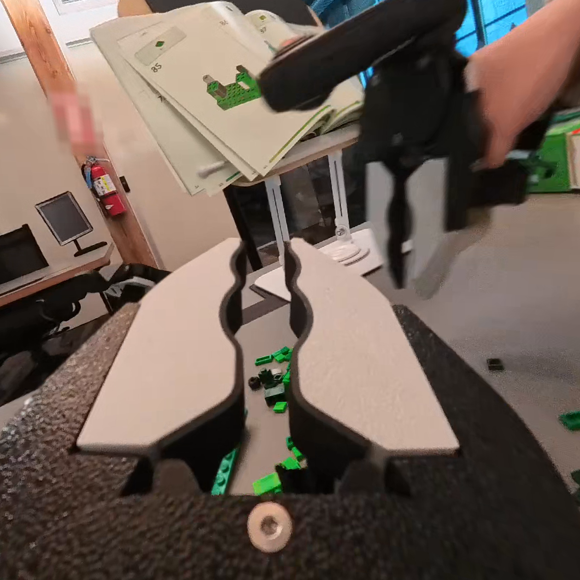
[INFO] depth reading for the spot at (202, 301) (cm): 9
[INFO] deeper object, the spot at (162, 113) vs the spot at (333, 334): spot at (162, 113)
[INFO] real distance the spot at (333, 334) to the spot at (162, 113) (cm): 33
